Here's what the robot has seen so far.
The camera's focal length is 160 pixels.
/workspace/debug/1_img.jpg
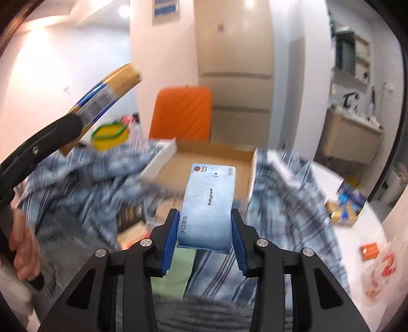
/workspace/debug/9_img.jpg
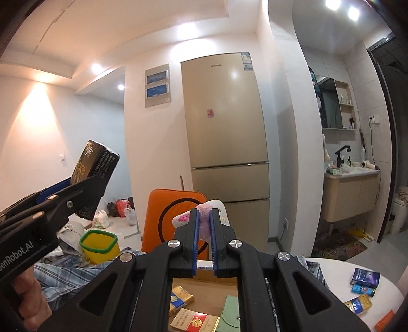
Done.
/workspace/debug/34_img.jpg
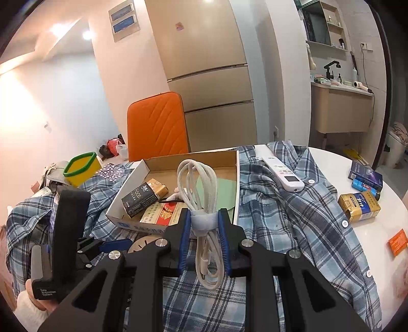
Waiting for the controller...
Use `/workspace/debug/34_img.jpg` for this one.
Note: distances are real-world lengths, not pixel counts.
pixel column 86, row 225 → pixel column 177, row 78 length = 948 mm
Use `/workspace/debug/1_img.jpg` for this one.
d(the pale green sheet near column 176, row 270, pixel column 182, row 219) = 136 mm
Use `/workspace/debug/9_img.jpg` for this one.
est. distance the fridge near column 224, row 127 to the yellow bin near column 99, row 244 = 939 mm
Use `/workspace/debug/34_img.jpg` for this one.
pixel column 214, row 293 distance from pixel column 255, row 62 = 1617 mm
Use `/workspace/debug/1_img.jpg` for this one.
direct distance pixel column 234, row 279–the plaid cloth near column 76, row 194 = 387 mm
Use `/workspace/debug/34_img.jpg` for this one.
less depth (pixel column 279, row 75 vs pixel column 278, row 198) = Pixel column 278, row 198
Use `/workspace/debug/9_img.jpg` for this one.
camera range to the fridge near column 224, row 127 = 989 mm
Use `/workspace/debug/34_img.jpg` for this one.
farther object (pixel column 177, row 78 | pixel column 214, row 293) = Pixel column 177, row 78
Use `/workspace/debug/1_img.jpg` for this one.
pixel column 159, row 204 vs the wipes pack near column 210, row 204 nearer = The wipes pack near column 210, row 204
